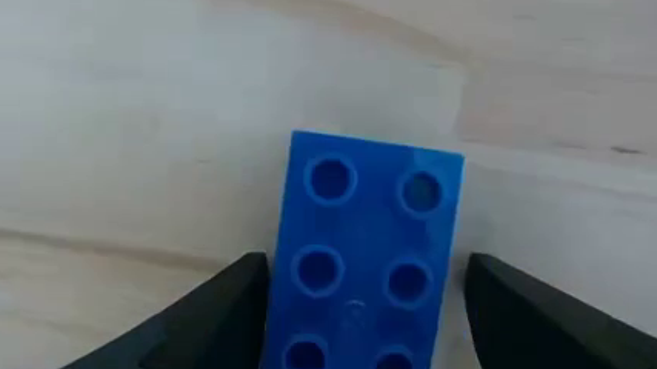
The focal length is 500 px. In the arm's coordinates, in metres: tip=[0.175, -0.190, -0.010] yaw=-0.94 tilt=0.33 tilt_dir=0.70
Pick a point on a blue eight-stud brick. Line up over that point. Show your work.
Blue eight-stud brick: at (362, 299)
Spot straight below the gripper: (370, 278)
Offset right in the picture ≈ -0.004 m
Offset up in the picture ≈ 0.000 m
Picture right, in the arm's axes = (cos(yaw), sin(yaw)) = (cos(-0.94), sin(-0.94)) = (0.590, -0.808)
Picture up, in the arm's axes = (-sin(yaw), cos(yaw)) = (0.808, 0.590)
Move = offset right × picture right + offset up × picture up = -0.004 × (0.590, -0.808) + 0.000 × (0.808, 0.590) = (-0.002, 0.003) m
New position = tip + move = (0.175, -0.190) + (-0.002, 0.003) = (0.173, -0.187) m
Length of the move = √((-0.002)² + 0.003²) = 0.004 m
Lined up to begin with (within 0.02 m)? 0.004 < 0.02, so yes
